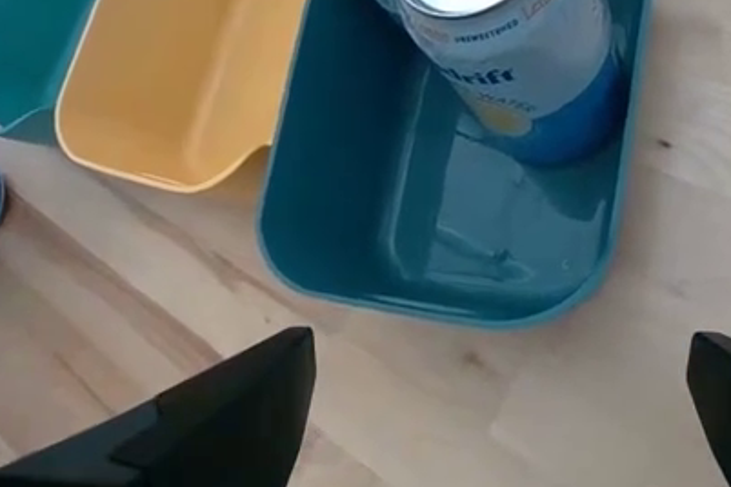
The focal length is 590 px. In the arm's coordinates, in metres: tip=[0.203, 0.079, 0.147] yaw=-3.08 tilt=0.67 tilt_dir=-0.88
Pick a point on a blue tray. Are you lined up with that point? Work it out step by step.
Blue tray: pixel (419, 229)
Where the gripper would land if lowered vertically: (629, 346)
Error right in the picture ~ -0.100 m
Error up in the picture ~ 0.058 m
Picture right, in the arm's axes = (cos(yaw), sin(yaw)) = (cos(-3.08), sin(-3.08)) = (-0.998, -0.062)
Picture up, in the arm's axes = (-sin(yaw), cos(yaw)) = (0.062, -0.998)
Move = error right * picture right + error up * picture up = -0.100 * (-0.998, -0.062) + 0.058 * (0.062, -0.998) = (0.103, -0.052) m
Target = tip + move = (0.203, 0.079) + (0.103, -0.052) = (0.306, 0.027) m
Length of the move = sqrt(0.103**2 + (-0.052)**2) = 0.115 m
Lined up (within 0.02 m)? 0.115 >= 0.02, so no
